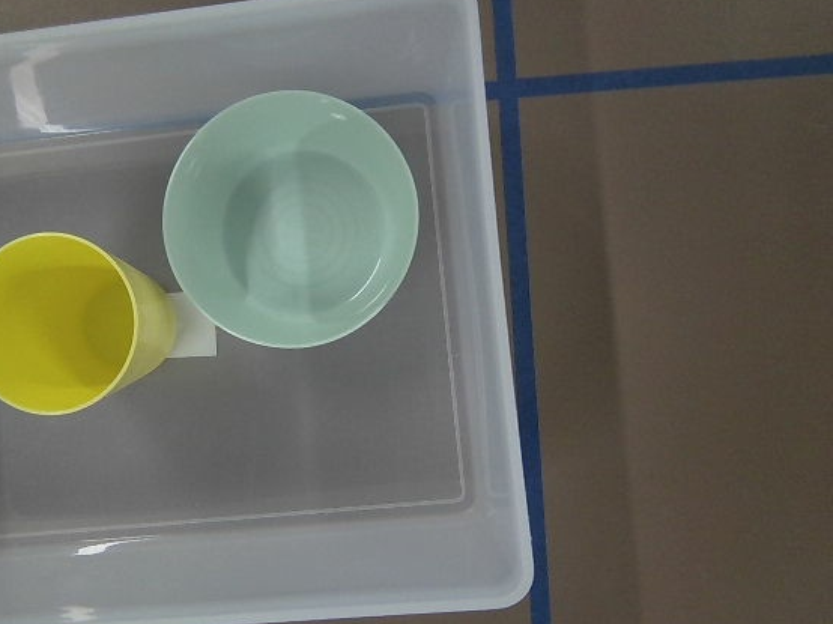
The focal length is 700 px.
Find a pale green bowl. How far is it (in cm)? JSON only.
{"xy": [289, 218], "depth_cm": 36.5}
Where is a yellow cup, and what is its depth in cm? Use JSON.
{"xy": [53, 325], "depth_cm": 34.9}
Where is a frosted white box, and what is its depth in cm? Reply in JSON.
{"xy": [502, 343], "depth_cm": 27.0}
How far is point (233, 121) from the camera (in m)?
0.336
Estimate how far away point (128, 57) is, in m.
0.294
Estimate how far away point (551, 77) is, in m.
0.361
